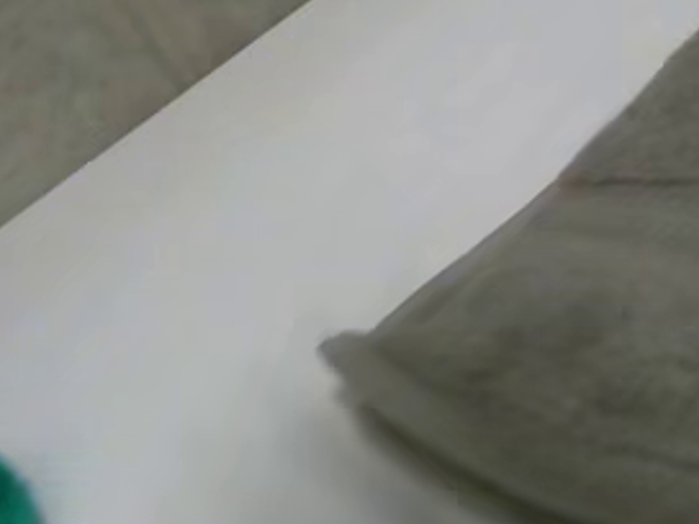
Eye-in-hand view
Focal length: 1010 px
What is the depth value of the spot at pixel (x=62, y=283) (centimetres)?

49.1

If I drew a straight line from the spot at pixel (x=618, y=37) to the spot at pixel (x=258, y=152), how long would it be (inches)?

7.2

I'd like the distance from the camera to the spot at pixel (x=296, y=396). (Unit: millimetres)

331

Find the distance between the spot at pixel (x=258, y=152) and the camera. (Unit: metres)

0.497

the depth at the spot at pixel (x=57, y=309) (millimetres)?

467

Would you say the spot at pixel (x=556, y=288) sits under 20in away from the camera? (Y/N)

Y

